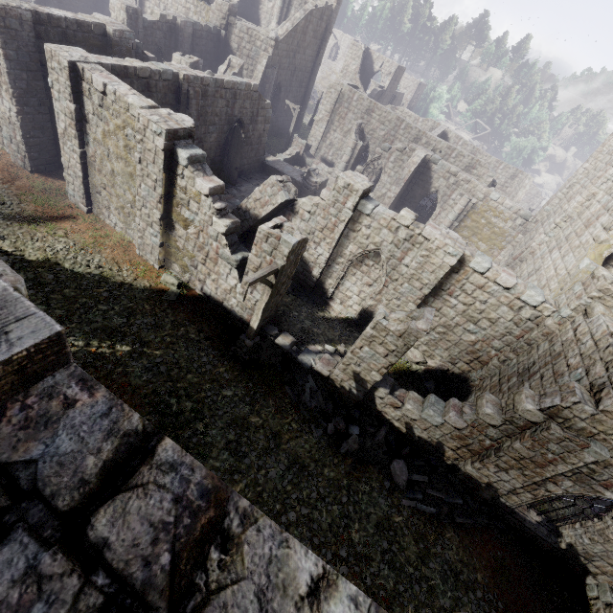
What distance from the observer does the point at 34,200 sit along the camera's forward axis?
535 inches

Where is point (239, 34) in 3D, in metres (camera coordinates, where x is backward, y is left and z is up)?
(-26.23, 5.70, 23.32)

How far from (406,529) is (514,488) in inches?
143

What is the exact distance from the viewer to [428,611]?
826 centimetres

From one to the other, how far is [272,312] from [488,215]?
2004cm

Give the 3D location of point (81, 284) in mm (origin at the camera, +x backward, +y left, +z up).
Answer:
(-11461, 8399, 806)

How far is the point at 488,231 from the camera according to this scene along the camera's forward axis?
23.8 m

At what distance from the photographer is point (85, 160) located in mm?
12859

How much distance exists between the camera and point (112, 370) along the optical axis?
9.68 m

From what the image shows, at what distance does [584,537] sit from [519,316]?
7.37 meters

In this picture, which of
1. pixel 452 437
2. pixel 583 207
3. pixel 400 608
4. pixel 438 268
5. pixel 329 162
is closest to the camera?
pixel 400 608

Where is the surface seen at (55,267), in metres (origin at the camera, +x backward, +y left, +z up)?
(-11.56, 9.48, 1.46)

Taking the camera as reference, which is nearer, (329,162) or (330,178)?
(330,178)

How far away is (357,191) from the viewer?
1262cm

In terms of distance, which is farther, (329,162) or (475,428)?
(329,162)

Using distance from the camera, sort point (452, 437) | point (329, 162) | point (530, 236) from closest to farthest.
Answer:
point (452, 437) → point (530, 236) → point (329, 162)

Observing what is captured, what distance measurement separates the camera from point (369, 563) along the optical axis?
8555mm

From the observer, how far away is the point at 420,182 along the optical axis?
24.5m

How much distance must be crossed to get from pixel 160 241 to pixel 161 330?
3.76m

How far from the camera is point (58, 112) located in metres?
11.9

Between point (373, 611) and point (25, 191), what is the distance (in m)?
19.3

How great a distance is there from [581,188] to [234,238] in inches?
828

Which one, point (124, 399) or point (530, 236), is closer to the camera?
point (124, 399)
